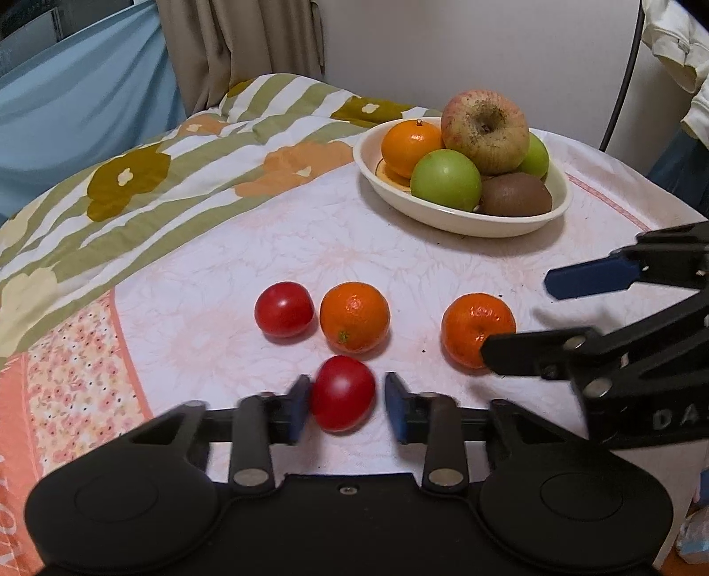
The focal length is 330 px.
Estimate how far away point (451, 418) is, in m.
0.09
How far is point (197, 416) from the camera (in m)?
0.09
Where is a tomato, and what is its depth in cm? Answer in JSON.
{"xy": [343, 391], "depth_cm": 13.7}
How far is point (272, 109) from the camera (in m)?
0.89
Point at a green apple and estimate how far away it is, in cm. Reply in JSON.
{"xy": [444, 178], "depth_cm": 20.3}
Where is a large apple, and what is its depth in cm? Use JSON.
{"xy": [486, 126], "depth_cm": 20.2}
